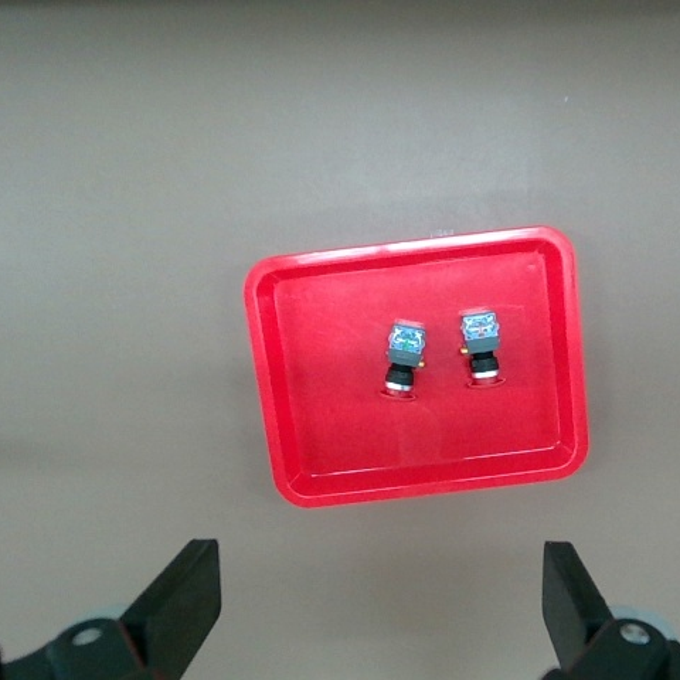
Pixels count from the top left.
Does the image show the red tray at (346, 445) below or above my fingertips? above
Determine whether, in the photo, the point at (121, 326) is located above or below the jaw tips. above
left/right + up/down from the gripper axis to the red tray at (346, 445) left 0.068 m, down 0.083 m
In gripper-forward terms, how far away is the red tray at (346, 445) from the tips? ~0.427 m
